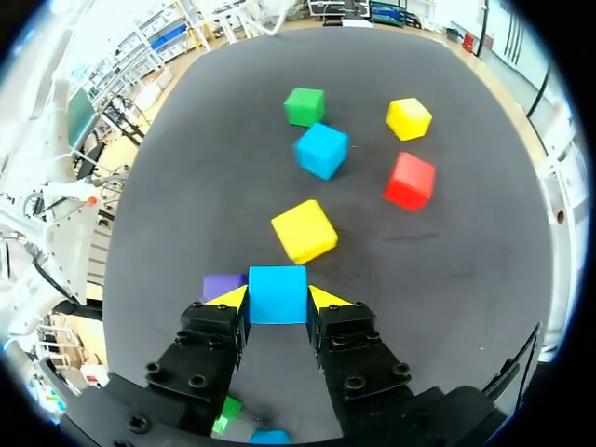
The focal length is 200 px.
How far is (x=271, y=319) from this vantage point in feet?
0.283

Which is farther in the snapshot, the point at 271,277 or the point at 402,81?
the point at 402,81

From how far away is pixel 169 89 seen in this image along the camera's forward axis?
1.981 meters

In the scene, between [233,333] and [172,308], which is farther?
[172,308]

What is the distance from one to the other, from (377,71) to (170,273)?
1.193 feet

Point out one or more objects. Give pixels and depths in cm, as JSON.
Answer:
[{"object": "purple cube", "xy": [222, 283], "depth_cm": 12.0}, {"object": "blue cube", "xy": [277, 292], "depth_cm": 9.3}, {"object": "yellow cube", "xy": [305, 231], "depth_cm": 12.1}, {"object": "green cube", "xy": [305, 106], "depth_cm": 16.1}, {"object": "red cube", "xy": [409, 182], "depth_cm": 11.7}]

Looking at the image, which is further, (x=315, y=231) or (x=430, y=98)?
(x=430, y=98)

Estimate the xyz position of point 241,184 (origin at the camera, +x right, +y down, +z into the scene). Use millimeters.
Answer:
(-40, -30, 179)

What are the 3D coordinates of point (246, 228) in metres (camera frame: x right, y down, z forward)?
(-0.033, 0.010, 0.163)

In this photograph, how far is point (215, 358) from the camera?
0.166ft

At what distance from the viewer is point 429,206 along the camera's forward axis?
0.135 metres

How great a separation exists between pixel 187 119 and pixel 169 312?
258 mm

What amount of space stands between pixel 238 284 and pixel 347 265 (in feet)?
0.256

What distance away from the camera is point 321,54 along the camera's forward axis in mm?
240

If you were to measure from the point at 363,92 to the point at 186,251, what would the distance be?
0.265 metres

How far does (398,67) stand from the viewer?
7.90 inches

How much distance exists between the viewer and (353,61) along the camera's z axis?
21.9cm

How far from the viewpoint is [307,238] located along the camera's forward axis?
119 mm
